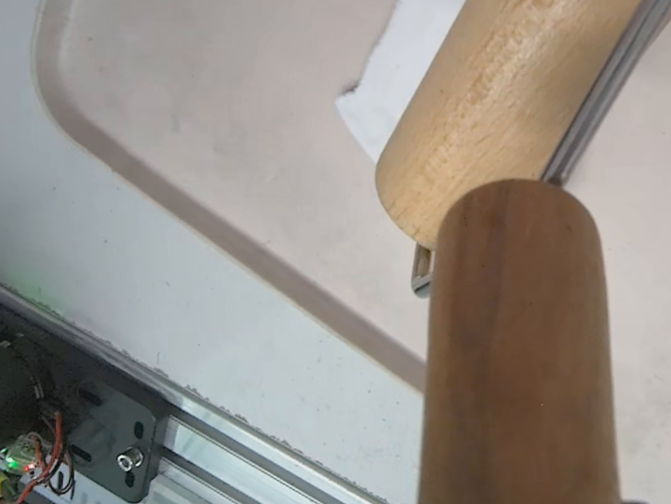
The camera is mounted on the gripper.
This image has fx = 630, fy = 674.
1. Does point (x=141, y=119) fall at a range of less than 20 cm from the camera? Reply YES or NO.
NO
2. distance from the pale wooden drum at pixel (x=531, y=31) to point (x=222, y=159)?
21.6 cm
3. Distance from camera to the pale wooden drum at pixel (x=531, y=31): does it exceed 6.8 cm? Reply YES or NO.
YES
4. How far from the camera would you say point (x=635, y=263) is?
24.4 cm
5. Point (x=87, y=117) and point (x=488, y=81): which is further from the camera?
Point (x=87, y=117)
6. point (x=235, y=220) vs point (x=176, y=409), which is further away
Point (x=176, y=409)
7. Give the 3D distance separating point (x=176, y=409) and point (x=87, y=117).
16.5 cm
8. Depth reading at point (x=222, y=159)?
32.3 cm
